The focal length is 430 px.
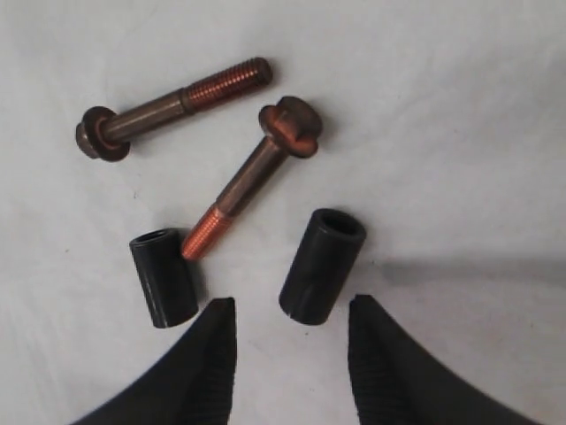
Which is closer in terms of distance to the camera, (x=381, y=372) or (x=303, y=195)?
(x=381, y=372)

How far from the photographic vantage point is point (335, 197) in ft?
0.453

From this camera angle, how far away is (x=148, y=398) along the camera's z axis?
2.88 inches

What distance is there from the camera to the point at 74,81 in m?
0.164

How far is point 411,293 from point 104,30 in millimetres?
135

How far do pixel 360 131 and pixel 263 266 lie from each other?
0.194 ft

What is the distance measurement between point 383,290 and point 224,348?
6.0 cm

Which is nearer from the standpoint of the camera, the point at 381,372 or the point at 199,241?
the point at 381,372

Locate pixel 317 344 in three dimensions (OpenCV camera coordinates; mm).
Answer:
(11, 53, 156)

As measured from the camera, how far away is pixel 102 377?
0.205m

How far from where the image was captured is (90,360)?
0.205 meters

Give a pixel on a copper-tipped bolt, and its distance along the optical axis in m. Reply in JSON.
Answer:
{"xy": [257, 177], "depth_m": 0.132}

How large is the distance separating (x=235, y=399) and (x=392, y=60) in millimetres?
141

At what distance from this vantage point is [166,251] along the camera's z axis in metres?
0.156

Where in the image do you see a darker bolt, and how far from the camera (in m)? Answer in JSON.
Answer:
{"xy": [172, 106], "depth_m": 0.140}

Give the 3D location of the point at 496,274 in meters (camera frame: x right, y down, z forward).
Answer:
(0.060, 0.023, 0.126)

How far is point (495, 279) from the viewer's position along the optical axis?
0.126 metres

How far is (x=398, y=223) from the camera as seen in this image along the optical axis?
5.23 inches

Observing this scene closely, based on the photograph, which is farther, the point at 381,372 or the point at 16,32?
the point at 16,32
